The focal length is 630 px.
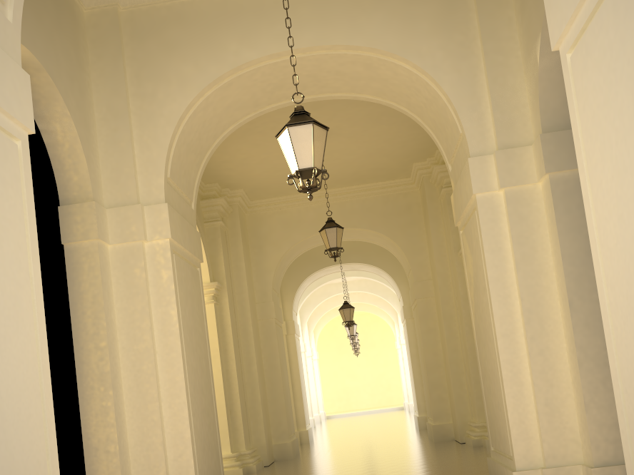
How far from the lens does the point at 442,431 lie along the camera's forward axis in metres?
14.7

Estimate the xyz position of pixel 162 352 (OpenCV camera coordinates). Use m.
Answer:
(-1.81, 1.34, 7.19)

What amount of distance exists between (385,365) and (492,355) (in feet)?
114

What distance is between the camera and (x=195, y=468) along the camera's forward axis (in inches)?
272

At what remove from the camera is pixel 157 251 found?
7.48 meters

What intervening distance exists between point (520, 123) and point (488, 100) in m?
0.48

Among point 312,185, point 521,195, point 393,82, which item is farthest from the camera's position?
point 393,82

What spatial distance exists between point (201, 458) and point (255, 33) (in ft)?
16.8

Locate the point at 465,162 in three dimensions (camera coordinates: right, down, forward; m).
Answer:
(1.77, -0.88, 7.72)

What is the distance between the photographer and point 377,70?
27.3 feet

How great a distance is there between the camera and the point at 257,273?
16042 millimetres

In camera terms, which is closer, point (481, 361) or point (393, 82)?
point (481, 361)

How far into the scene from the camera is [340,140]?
1330 centimetres

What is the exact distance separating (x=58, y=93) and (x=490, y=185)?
15.7 feet

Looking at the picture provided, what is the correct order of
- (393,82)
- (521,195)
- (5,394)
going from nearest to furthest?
(5,394) < (521,195) < (393,82)

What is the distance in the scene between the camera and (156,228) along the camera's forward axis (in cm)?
751

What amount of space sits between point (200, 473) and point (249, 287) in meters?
8.38

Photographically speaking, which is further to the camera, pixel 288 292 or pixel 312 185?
pixel 288 292

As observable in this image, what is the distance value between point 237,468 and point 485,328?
7.48 m

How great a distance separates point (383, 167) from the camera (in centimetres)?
1517

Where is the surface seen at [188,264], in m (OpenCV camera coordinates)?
(-1.67, 0.36, 8.17)

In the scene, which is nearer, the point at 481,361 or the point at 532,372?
the point at 532,372

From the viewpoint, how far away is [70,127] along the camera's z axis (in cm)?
716
